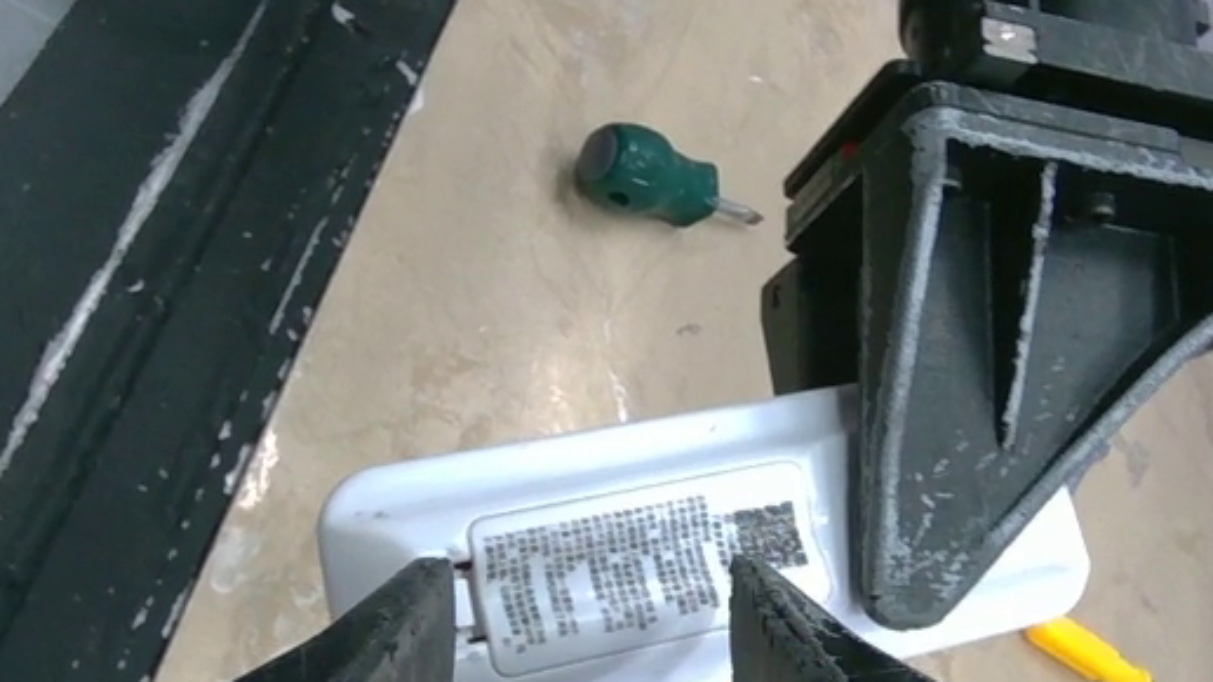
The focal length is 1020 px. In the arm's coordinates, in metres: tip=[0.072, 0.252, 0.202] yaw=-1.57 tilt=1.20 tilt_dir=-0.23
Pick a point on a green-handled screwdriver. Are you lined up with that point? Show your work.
Green-handled screwdriver: at (642, 177)
Spot straight below the gripper: (562, 589)
Gap right in the picture: about 0.120 m
Gap up in the picture: about 0.187 m
Picture right, in the arm's axes = (cos(yaw), sin(yaw)) = (cos(-1.57), sin(-1.57)) = (0.001, -1.000)
Picture up, in the arm's axes = (-sin(yaw), cos(yaw)) = (1.000, 0.001)
Move = gap right * picture right + gap up * picture up = 0.120 * (0.001, -1.000) + 0.187 * (1.000, 0.001) = (0.187, -0.120) m
Goal = tip + move = (0.072, 0.252) + (0.187, -0.120) = (0.259, 0.132) m
Distance to move = sqrt(0.187^2 + (-0.120)^2) = 0.222 m
Lined up (within 0.02 m)? 0.222 >= 0.02, so no
